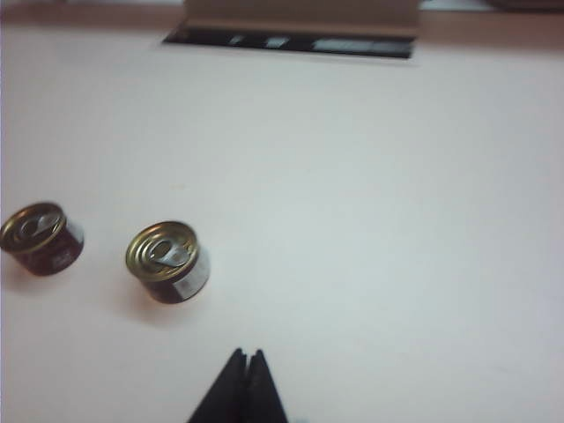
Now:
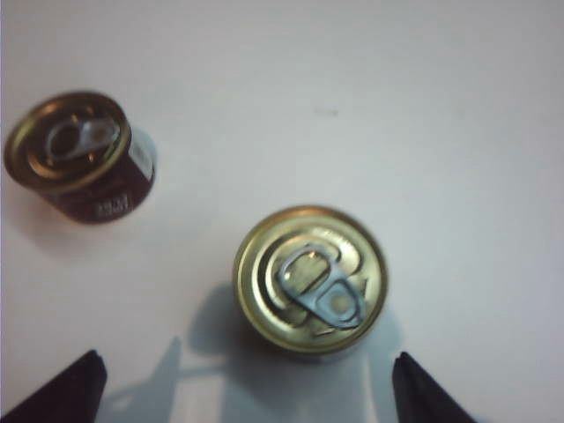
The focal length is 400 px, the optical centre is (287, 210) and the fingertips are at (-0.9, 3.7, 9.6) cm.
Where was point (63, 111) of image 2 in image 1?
[29, 213]
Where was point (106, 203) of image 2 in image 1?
[57, 257]
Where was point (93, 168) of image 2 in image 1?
[47, 237]
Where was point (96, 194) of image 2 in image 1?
[51, 250]
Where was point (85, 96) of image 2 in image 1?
[40, 205]
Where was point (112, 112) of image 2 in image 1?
[55, 208]
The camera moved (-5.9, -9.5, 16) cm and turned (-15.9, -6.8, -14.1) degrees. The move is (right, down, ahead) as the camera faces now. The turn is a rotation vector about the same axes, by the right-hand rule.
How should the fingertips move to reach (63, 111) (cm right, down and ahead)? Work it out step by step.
Same point in image 1: (29, 213)
Lens distortion: small
Corrected for the turn = (29, 213) rotated by (15.9, 6.8, 14.1) degrees = (99, 46)
Shift in y = 46 − 111 = -65 px
Pixels from centre = 46 − 210 = -164 px
Depth = (focal length × move down − pixels from centre × move ahead) / shift = (400 × (-9.5) − (-164) × 16) / (-65) = (-3800 − (-2624)) / (-65) = -1176 / (-65) = 18.1 cm
Right of the camera = (x − centre x) × depth / focal length = (63 − 287) × 18.1 / 400 = -10.1 cm
Down from the camera = (y − centre y) × depth / focal length = (111 − 210) × 18.1 / 400 = -4.5 cm
From the fingertips = (right, down, depth) − fingertips = (-10.1, -4.5, 18.1) − (-0.9, 3.7, 9.6) = (-9.2, -8.2, 8.5) cm
Would closing now pinch that exact spot? no
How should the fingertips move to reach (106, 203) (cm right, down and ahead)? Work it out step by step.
Same point in image 1: (57, 257)
Lens distortion: small
Corrected for the turn = (57, 257) rotated by (15.9, 6.8, 14.1) degrees = (121, 96)
Shift in y = 96 − 203 = -107 px
Pixels from centre = 96 − 210 = -114 px
Depth = (focal length × move down − pixels from centre × move ahead) / shift = (400 × (-9.5) − (-114) × 16) / (-107) = (-3800 − (-1824)) / (-107) = -1976 / (-107) = 18.5 cm
Right of the camera = (x − centre x) × depth / focal length = (106 − 287) × 18.5 / 400 = -8.4 cm
Down from the camera = (y − centre y) × depth / focal length = (203 − 210) × 18.5 / 400 = -0.3 cm
From the fingertips = (right, down, depth) − fingertips = (-8.4, -0.3, 18.5) − (-0.9, 3.7, 9.6) = (-7.5, -4.0, 8.9) cm
Would closing now pinch that exact spot? no
